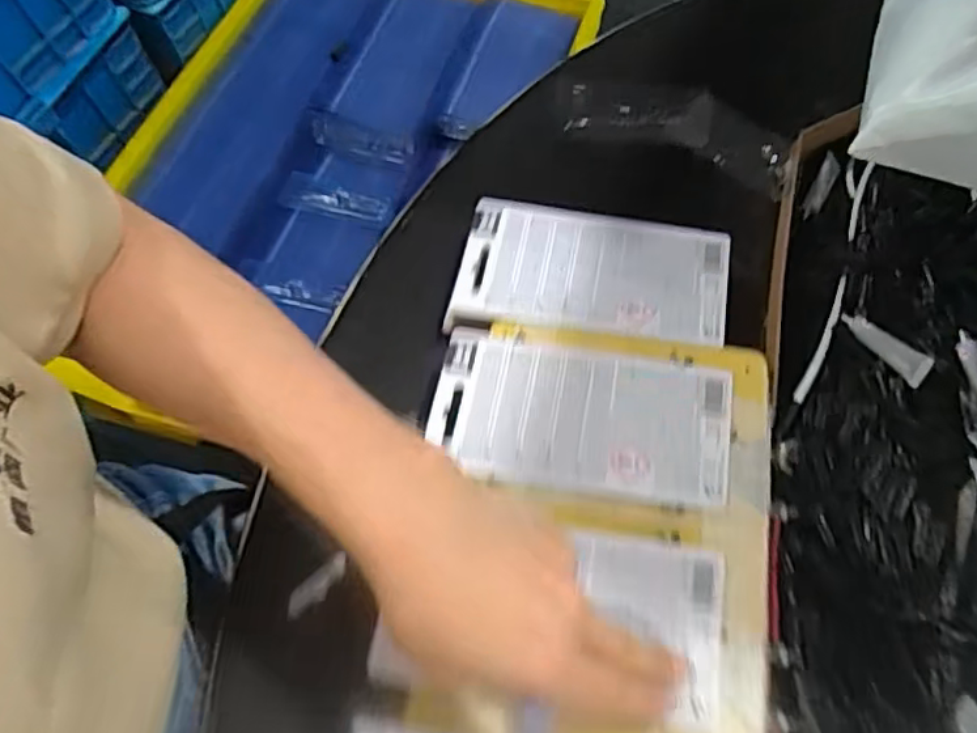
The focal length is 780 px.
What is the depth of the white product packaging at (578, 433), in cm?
41.9
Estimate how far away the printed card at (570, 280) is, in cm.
47.0
